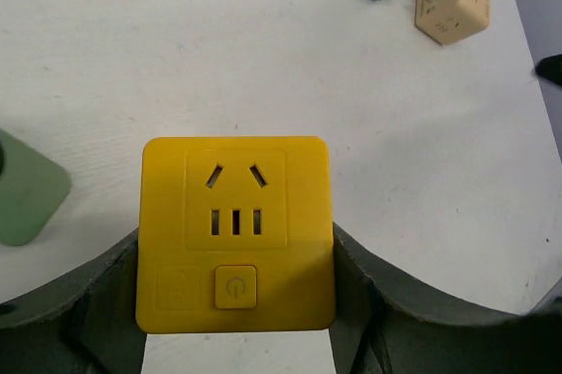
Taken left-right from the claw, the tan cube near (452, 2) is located 0.21 m to the right.
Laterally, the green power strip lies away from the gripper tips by 0.12 m to the left.
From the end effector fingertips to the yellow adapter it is 0.03 m.
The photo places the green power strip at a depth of 0.18 m.
